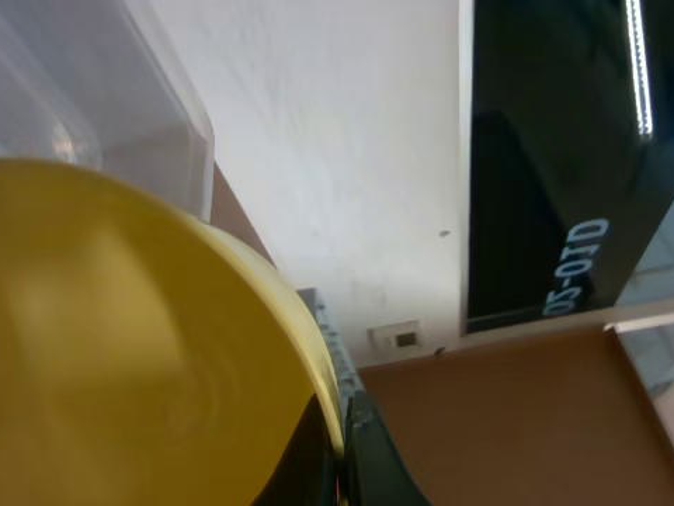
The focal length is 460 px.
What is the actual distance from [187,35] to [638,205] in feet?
2.84

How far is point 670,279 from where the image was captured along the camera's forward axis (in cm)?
115.8

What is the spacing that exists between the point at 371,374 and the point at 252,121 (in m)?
0.83

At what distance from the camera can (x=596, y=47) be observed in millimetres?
593

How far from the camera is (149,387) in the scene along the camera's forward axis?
12.7 centimetres

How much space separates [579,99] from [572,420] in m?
0.75

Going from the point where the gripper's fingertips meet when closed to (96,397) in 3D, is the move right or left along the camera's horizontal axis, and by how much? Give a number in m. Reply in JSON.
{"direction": "left", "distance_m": 0.068}

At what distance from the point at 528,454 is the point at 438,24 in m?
0.93

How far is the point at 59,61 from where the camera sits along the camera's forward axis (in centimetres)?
31.3

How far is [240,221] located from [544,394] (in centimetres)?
85.7

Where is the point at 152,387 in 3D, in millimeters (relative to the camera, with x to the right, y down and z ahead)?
(-51, 37, 127)

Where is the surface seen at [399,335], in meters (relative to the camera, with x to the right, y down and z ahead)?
(0.165, 0.216, 1.200)

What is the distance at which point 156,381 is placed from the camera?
0.13 m

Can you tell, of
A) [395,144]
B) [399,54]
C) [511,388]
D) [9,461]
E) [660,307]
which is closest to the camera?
[9,461]

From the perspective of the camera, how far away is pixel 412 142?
0.69 m

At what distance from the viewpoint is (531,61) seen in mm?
599

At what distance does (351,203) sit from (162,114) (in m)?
0.47

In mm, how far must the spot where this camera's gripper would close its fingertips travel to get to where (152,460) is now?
67

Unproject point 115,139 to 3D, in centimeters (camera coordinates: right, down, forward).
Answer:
(-17.1, -8.8, 35.5)

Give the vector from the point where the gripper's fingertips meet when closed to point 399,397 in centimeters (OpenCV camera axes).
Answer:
(16.3, 34.2, 109.1)

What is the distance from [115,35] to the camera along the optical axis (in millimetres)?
300

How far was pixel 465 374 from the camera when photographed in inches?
46.57

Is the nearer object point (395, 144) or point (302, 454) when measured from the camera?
point (302, 454)

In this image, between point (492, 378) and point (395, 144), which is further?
point (492, 378)

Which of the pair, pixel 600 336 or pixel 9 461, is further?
pixel 600 336

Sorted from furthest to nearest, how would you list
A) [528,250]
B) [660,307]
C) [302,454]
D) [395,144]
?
[660,307] → [528,250] → [395,144] → [302,454]

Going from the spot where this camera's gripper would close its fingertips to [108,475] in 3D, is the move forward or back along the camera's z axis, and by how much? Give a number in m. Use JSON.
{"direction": "forward", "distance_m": 0.033}
